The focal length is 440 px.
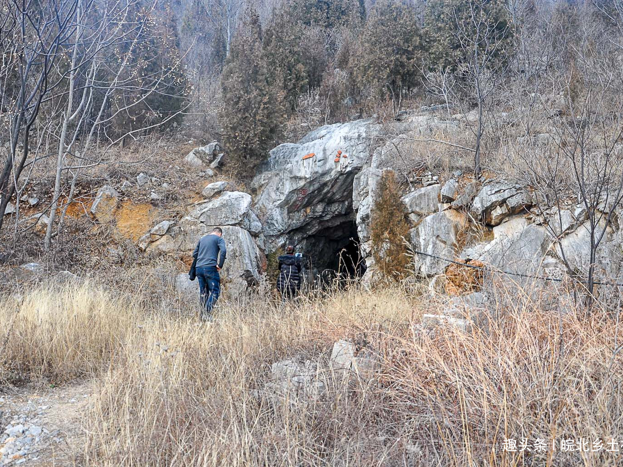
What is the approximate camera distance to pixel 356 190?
11182 mm

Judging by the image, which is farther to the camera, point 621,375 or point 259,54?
point 259,54

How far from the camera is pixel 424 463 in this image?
7.54ft

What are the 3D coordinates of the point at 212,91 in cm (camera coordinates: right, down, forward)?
(-380, -542, 1688)

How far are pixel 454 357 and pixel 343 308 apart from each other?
7.27ft

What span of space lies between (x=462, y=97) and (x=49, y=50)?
10622mm

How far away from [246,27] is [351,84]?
14.8 feet

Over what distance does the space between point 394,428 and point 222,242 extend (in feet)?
16.4

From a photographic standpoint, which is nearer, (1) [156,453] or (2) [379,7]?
(1) [156,453]

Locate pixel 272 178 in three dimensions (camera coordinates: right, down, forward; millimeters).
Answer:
(-1092, -1554, 12459)

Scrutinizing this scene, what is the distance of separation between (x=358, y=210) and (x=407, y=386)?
801 cm

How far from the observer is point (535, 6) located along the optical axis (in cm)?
1663

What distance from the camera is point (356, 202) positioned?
1112cm

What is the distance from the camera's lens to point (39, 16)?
377 inches

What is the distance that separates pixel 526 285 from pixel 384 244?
567 centimetres

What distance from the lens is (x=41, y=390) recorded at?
4.00 metres

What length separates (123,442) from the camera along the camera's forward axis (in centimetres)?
260

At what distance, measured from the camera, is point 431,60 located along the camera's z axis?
44.5ft

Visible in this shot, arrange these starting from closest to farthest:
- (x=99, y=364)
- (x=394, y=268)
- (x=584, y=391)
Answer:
(x=584, y=391) → (x=99, y=364) → (x=394, y=268)

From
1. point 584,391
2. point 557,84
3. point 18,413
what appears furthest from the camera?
point 557,84

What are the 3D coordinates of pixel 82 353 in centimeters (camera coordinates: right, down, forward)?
(-234, 122, 452)

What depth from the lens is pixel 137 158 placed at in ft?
41.0

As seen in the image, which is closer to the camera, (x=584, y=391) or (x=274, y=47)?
(x=584, y=391)
